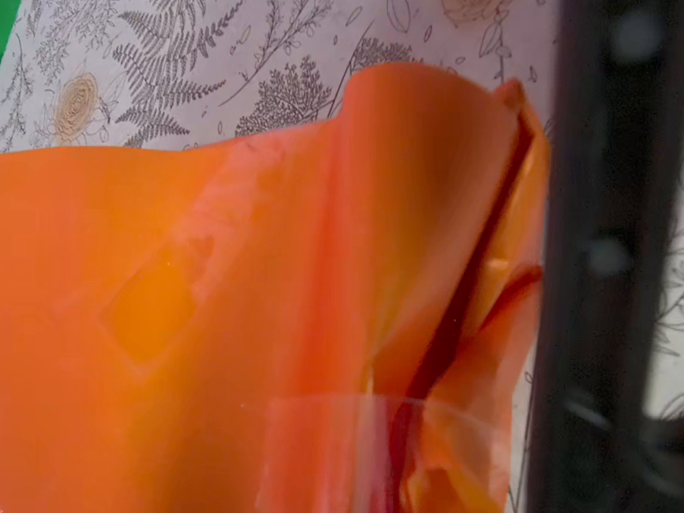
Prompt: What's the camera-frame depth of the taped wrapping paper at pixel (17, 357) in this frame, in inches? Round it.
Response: 5 inches.

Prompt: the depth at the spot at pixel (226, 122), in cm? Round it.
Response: 24 centimeters.

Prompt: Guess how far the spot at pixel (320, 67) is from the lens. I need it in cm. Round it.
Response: 22 centimeters.

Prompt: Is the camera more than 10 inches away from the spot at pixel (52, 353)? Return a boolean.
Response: False

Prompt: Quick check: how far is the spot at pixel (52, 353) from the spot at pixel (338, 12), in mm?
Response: 166 millimeters.

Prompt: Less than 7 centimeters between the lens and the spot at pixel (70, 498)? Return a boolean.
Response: False

